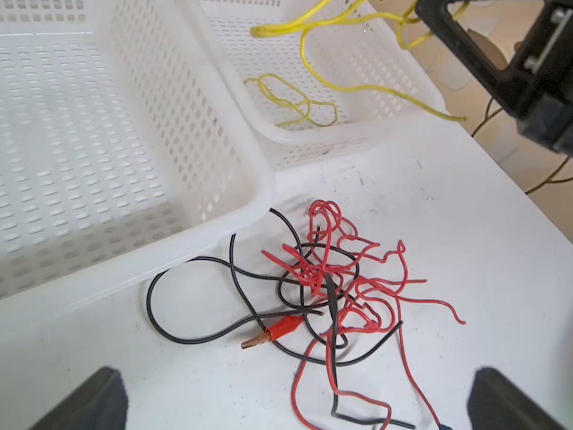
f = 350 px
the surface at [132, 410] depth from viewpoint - 25.6 centimetres.
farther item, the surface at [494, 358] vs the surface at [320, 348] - The surface at [494, 358].
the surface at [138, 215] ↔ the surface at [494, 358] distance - 38.8 centimetres.
